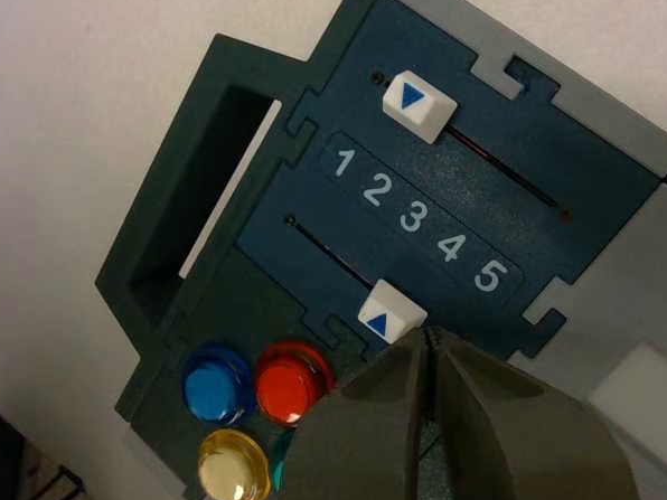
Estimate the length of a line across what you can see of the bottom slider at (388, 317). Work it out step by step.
Physical size ≈ 1.5 cm
Edge pixels: (376, 333), (405, 296)
Size in the image = √((405 - 376)² + (333 - 296)²) = 47 px
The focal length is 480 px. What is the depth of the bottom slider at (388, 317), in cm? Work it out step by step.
Depth = focal length × physical size / size in the image = 480 × 1.5 / 47 = 15.3 cm
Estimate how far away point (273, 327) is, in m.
0.173
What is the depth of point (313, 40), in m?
0.248
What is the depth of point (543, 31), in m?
0.213
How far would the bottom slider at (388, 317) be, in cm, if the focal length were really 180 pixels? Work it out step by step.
Depth = focal length × physical size / size in the image = 180 × 1.5 / 47 = 5.7 cm
